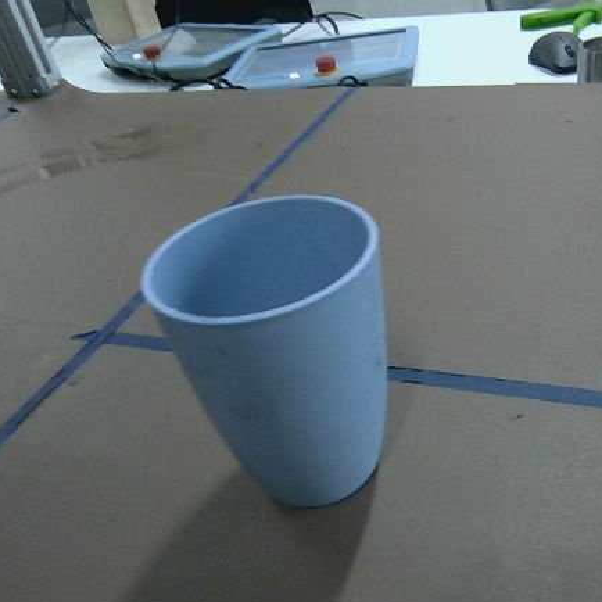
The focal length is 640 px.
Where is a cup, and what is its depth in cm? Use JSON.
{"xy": [264, 294], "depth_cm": 26.0}
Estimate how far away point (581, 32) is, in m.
1.04
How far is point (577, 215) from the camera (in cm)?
41.0
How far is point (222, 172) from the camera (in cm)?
53.5
